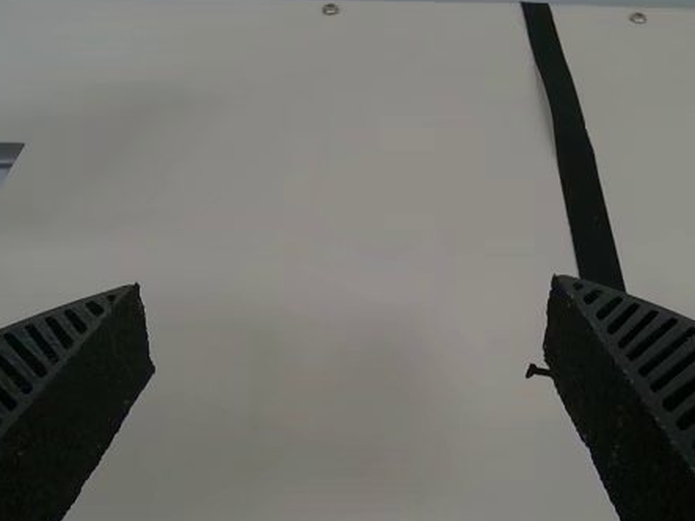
Input: How far off is the spot at pixel column 341, row 264 from whoever took this picture?
Output: 35.3 centimeters
Input: which is deeper the spot at pixel column 163, row 488 or the spot at pixel column 589, row 231
Output: the spot at pixel column 589, row 231
Input: Estimate the camera's range to the spot at pixel column 123, row 457.
Output: 28.4 centimeters
Input: So how far away from us is the spot at pixel column 287, row 286 in this picture?
Output: 34.4 centimeters
